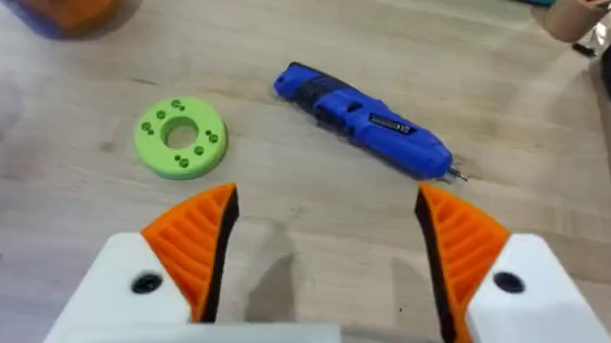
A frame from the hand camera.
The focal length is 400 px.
> Tell me the distance from the viewpoint to the spot at pixel 242,227. I need it in cm. No need to be exact. Leave out the unit.
45
> Give me the depth of the spot at pixel 52,158. I need it in cm. No need to be exact. Leave out the unit.
42
> Depth reading at the spot at pixel 107,21 (cm)? No need to be exact. Leave out the unit.
44
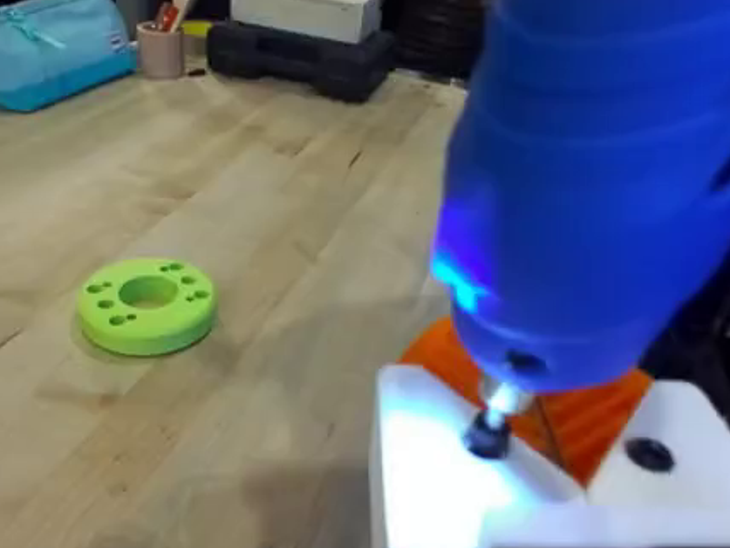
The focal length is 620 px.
> Tell me the distance from the viewpoint to the spot at pixel 188,383. I need it in cm. No need to be exact. Leave out the unit.
39
> Give me the depth of the spot at pixel 208,489. I need it in cm. No need to be exact. Leave out the unit.
33
> Depth reading at the spot at pixel 168,149 (cm)? No need to be exact. Leave out the unit.
67
